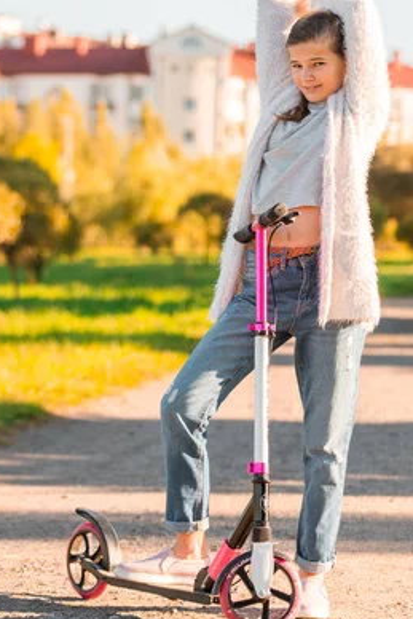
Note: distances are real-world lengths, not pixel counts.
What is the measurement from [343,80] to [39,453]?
529 centimetres

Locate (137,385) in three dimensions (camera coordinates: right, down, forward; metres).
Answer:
(-0.62, 0.68, 14.93)

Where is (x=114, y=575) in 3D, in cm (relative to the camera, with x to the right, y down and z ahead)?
(-33, 94, 589)

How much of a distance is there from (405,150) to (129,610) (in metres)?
53.0

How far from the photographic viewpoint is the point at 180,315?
2461 cm

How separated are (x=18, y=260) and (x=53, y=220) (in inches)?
111

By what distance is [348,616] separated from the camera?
19.1 feet

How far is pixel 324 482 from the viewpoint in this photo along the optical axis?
5715 millimetres

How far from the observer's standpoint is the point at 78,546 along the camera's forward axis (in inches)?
244

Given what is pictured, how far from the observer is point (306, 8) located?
5.97 m

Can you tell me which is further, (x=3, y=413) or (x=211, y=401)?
(x=3, y=413)

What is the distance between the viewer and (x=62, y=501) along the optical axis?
28.0ft

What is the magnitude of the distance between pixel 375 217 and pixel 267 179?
4132 cm

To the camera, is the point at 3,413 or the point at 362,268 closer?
the point at 362,268

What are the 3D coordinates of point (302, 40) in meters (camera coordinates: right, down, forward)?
(0.33, -0.92, 5.63)

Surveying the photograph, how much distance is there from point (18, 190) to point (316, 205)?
30.1 meters

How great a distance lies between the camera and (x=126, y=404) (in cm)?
1339

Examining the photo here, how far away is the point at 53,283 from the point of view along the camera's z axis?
44677 millimetres

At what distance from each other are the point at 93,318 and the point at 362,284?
62.7 ft

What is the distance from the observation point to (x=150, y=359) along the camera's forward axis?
55.0 ft
